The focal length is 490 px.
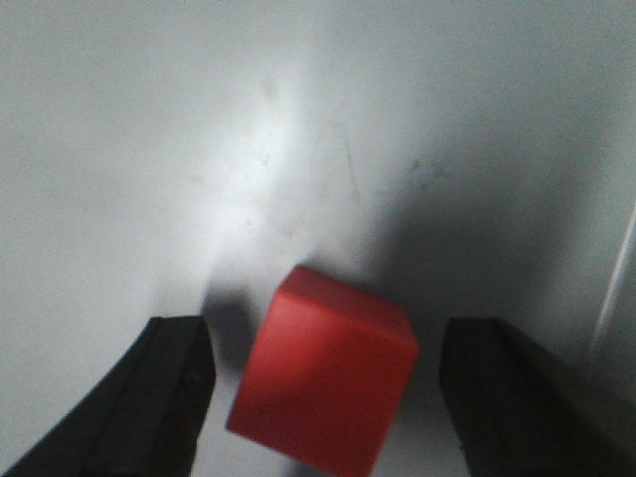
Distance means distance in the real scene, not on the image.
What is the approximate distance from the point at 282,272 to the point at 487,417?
0.262 feet

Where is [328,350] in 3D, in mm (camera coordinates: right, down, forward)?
(2, 29, 107)

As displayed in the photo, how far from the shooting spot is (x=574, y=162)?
0.142 meters

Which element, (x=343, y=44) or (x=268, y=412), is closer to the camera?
(x=268, y=412)

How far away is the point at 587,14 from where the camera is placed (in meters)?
0.140

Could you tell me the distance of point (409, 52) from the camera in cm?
14.6

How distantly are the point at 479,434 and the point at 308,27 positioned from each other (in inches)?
4.64

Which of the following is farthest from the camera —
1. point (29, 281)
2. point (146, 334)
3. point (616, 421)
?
point (29, 281)

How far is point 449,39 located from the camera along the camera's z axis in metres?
0.144

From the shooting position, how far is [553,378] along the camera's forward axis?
0.274 ft

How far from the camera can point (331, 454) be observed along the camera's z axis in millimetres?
107

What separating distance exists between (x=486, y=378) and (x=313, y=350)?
0.036 m

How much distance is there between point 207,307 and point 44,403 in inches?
2.57

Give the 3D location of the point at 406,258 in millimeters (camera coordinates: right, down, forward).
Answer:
(26, 12, 147)

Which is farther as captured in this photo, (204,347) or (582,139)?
(582,139)

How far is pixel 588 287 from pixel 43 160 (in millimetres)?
171

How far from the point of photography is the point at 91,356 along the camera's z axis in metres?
0.160

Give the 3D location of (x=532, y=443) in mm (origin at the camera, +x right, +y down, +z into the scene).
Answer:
(32, 34, 75)

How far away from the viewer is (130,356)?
9.7 centimetres

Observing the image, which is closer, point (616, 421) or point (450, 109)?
point (616, 421)

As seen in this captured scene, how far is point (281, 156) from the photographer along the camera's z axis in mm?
151

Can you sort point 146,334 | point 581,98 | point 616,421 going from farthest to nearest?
point 581,98 → point 146,334 → point 616,421

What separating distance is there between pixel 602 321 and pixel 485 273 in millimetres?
34
